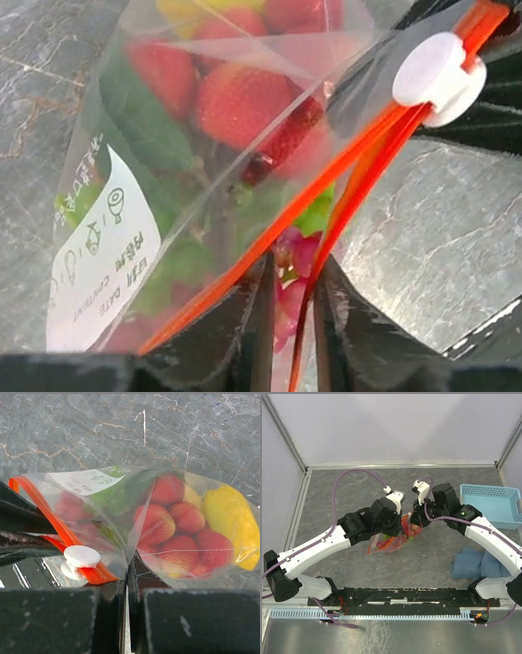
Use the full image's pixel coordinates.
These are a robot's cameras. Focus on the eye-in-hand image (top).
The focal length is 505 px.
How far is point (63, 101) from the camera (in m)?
0.33
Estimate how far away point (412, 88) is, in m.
0.10
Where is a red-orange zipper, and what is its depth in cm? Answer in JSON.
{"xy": [357, 154], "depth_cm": 10.4}
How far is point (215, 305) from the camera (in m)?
0.10
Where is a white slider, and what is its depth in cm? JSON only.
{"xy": [439, 70], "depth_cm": 9.1}
